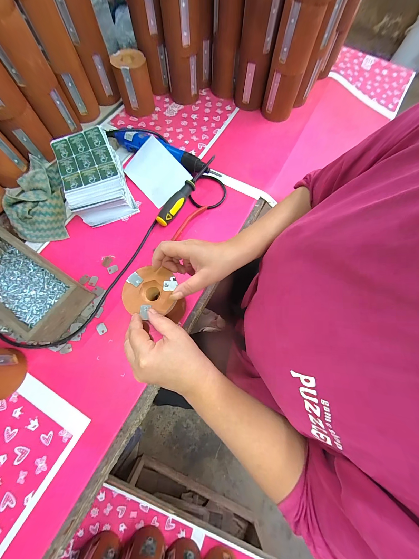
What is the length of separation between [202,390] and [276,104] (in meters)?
0.667

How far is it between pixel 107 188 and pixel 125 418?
1.321 feet

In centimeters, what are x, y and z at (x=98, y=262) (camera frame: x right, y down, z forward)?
(-22.0, -3.4, 40.6)

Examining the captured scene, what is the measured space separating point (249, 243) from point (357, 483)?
0.828 ft

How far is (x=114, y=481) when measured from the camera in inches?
19.08

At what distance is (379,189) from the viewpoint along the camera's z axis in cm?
17.2

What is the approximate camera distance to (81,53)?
45.0cm

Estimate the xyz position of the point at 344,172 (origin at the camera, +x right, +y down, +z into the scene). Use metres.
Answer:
(0.154, -0.121, 0.232)

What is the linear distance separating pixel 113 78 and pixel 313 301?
0.681 metres

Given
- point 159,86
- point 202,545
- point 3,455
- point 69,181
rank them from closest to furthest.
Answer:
point 3,455
point 69,181
point 202,545
point 159,86

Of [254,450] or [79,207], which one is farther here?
[79,207]

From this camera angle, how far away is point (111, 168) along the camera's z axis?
401 mm

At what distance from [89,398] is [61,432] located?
0.056m

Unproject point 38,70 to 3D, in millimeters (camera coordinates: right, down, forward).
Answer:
(-317, -387, 378)

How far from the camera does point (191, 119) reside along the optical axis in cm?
55.3

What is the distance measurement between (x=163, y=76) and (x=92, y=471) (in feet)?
2.807

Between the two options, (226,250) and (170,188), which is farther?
(170,188)

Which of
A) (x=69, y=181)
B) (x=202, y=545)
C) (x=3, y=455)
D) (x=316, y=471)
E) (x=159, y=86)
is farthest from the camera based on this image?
(x=159, y=86)

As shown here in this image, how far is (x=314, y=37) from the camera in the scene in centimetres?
43.4

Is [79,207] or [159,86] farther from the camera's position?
[159,86]

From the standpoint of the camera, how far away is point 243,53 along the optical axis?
1.594 ft

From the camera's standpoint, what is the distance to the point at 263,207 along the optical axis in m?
0.476

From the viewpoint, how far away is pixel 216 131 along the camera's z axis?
542 millimetres
